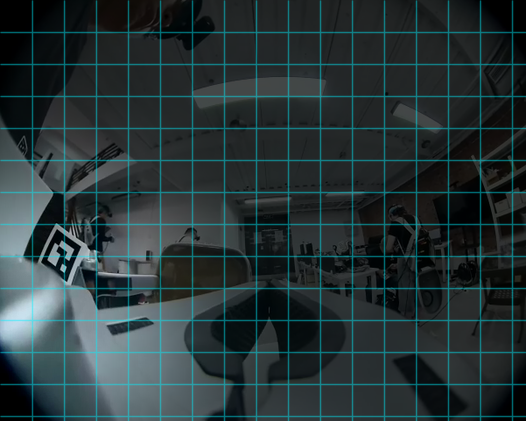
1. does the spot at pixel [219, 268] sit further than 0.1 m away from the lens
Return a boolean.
true
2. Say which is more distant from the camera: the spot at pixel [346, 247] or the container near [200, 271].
the spot at pixel [346, 247]
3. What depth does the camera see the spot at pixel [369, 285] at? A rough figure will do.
1.4 m
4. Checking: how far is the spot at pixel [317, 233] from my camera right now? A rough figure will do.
4.7 m
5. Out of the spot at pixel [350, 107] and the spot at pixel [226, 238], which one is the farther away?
the spot at pixel [226, 238]
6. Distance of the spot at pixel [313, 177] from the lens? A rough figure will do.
3.3 m
